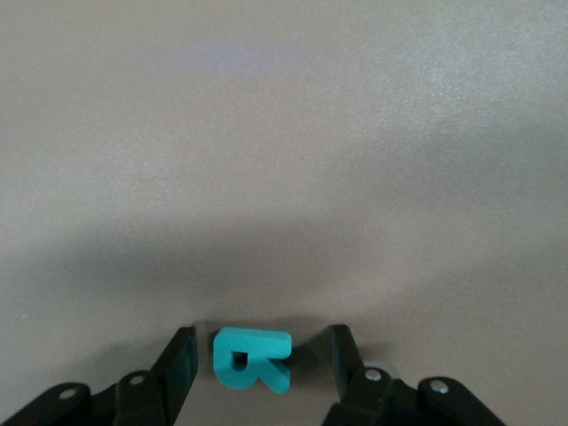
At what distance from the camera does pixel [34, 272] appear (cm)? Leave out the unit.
16.2
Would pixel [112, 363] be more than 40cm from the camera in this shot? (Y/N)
N
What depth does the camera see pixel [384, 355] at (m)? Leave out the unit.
0.150
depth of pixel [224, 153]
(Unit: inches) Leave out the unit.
5.8
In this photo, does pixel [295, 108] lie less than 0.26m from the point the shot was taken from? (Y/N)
Y
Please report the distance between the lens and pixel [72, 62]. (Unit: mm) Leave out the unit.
149
